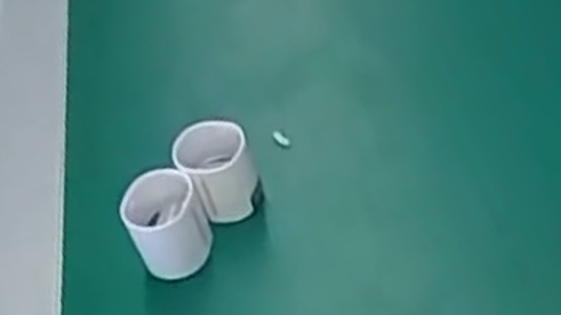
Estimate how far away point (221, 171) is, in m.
0.414
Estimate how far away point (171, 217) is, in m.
0.396
